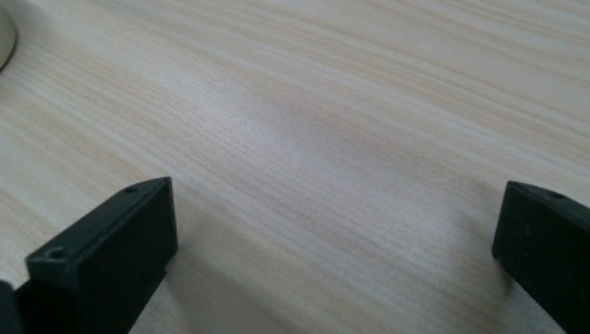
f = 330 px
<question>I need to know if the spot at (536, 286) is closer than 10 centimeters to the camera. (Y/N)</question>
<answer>Y</answer>
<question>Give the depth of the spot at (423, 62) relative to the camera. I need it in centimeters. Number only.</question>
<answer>13.0</answer>
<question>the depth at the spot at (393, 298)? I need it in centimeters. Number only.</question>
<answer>9.1</answer>
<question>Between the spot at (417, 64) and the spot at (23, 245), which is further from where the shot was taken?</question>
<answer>spot at (417, 64)</answer>
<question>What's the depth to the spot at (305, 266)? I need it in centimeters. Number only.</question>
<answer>9.5</answer>
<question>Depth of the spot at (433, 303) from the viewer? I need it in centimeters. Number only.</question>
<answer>9.1</answer>
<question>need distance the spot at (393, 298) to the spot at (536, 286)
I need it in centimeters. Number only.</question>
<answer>3.4</answer>
